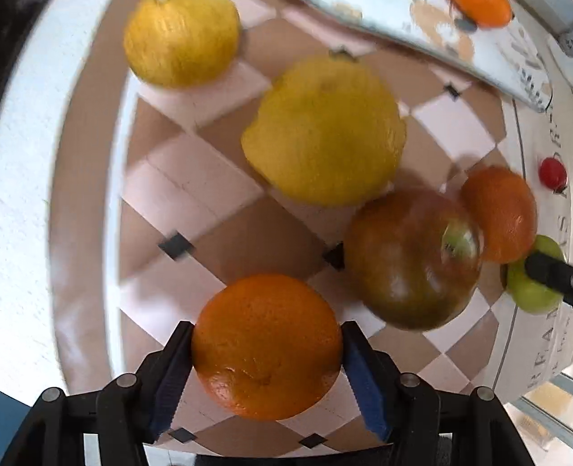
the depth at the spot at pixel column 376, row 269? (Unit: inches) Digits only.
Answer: 3.9
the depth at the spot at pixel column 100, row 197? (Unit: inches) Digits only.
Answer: 4.8
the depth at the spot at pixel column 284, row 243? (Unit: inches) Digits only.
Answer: 5.3
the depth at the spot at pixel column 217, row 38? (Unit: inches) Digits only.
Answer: 3.8
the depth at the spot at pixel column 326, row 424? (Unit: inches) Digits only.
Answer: 5.4
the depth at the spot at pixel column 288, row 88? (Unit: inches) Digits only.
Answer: 3.4
